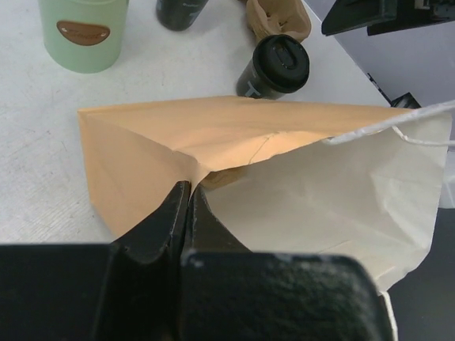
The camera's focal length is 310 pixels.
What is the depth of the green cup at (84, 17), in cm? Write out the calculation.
Physical span ≈ 9.5 cm
Edge pixels: (41, 17), (125, 17)
Apparent span = 125 - 41 = 84 px
Depth = focal length * physical span / apparent span = 310 * 9.5 / 84 = 35.1 cm
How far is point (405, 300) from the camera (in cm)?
51.2
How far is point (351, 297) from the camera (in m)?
0.030
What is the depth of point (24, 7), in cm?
43.3
